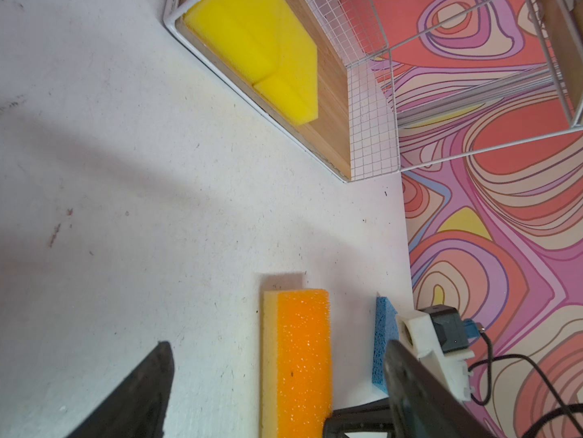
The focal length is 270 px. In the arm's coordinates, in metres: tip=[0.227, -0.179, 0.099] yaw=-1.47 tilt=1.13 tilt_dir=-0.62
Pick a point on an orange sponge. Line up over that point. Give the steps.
Orange sponge: pixel (295, 402)
Where the gripper would land: (136, 336)
Gap right in the image ≈ 0.122 m
Gap up in the image ≈ -0.057 m
Image right, in the arm's axes = (cos(yaw), sin(yaw)) = (cos(-1.47), sin(-1.47)) = (0.101, -0.995)
Image up, in the arm's axes = (-sin(yaw), cos(yaw)) = (0.995, 0.101)
Move = gap right × image right + gap up × image up = 0.122 × (0.101, -0.995) + (-0.057) × (0.995, 0.101) = (-0.044, -0.127) m
Target = tip + move = (0.227, -0.179) + (-0.044, -0.127) = (0.183, -0.306) m
Length of the move = √((-0.044)² + (-0.127)²) = 0.134 m
Lined up already (within 0.02 m)? 0.134 ≥ 0.02, so no
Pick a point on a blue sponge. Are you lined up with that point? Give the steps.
Blue sponge: pixel (387, 317)
Where the gripper would land: (136, 336)
Gap right in the image ≈ 0.400 m
Gap up in the image ≈ -0.020 m, after correcting for the viewing angle (in raw pixels, the point is above the landing spot)
Image right, in the arm's axes = (cos(yaw), sin(yaw)) = (cos(-1.47), sin(-1.47)) = (0.101, -0.995)
Image up, in the arm's axes = (-sin(yaw), cos(yaw)) = (0.995, 0.101)
Move = gap right × image right + gap up × image up = 0.400 × (0.101, -0.995) + (-0.020) × (0.995, 0.101) = (0.021, -0.400) m
Target = tip + move = (0.227, -0.179) + (0.021, -0.400) = (0.248, -0.579) m
Length of the move = √(0.021² + (-0.400)²) = 0.401 m
Lined up (within 0.02 m)? 0.401 ≥ 0.02, so no
